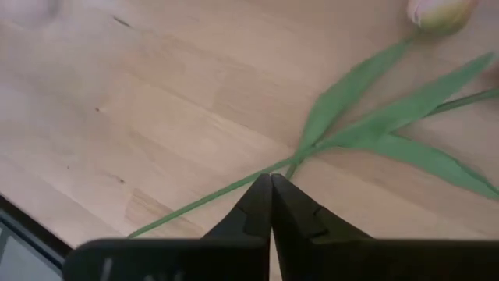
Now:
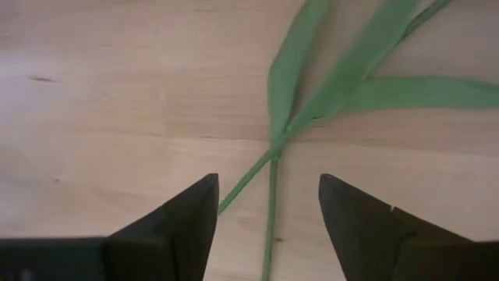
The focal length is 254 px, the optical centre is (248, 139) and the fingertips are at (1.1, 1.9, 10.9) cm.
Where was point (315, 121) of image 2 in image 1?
[337, 148]
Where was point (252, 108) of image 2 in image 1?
[291, 119]
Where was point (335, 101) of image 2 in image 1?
[361, 138]
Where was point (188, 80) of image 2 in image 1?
[249, 76]
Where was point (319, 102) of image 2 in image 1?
[346, 135]
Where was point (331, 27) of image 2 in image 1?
[378, 84]
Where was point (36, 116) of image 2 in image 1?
[103, 51]
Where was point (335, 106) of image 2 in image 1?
[359, 143]
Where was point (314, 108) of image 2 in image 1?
[343, 138]
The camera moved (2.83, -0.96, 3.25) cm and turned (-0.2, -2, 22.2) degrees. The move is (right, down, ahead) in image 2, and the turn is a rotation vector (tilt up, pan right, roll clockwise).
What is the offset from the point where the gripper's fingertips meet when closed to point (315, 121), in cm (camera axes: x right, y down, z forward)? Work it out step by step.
In image 1: (337, 148)
Lens distortion: small
With the camera's turn undone = (337, 148) rotated by (0.2, 2, -22.2) degrees = (343, 111)
Shift in x = 343 − 315 = 28 px
Pixels from centre = 343 − 248 = 95 px
Depth = (focal length × move right − pixels from centre × move ahead) ÷ shift = (254 × 2.83 − 95 × 3.25) ÷ 28 = (718.82 − 308.75) ÷ 28 = 410.07 ÷ 28 = 14.6 cm
Right of the camera = (x − centre x) × depth ÷ focal length = (315 − 248) × 14.6 ÷ 254 = 3.9 cm
Down from the camera = (y − centre y) × depth ÷ focal length = (121 − 139) × 14.6 ÷ 254 = -1.0 cm
From the fingertips = (right, down, depth) − fingertips = (3.9, -1.0, 14.6) − (1.1, 1.9, 10.9) = (2.8, -2.9, 3.7) cm
Between the fingers? no
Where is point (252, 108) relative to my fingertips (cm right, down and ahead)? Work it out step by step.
In image 1: (291, 119)
Lens distortion: small
With the camera's turn undone = (291, 119) rotated by (0.2, 2, -22.2) degrees = (289, 101)
Shift in x = 289 − 252 = 37 px
Pixels from centre = 289 − 248 = 41 px
Depth = (focal length × move right − pixels from centre × move ahead) ÷ shift = (254 × 2.83 − 41 × 3.25) ÷ 37 = (718.82 − 133.25) ÷ 37 = 585.57 ÷ 37 = 15.8 cm
Right of the camera = (x − centre x) × depth ÷ focal length = (252 − 248) × 15.8 ÷ 254 = 0.2 cm
Down from the camera = (y − centre y) × depth ÷ focal length = (108 − 139) × 15.8 ÷ 254 = -1.9 cm
From the fingertips = (right, down, depth) − fingertips = (0.2, -1.9, 15.8) − (1.1, 1.9, 10.9) = (-0.9, -3.8, 4.9) cm
Between the fingers? no
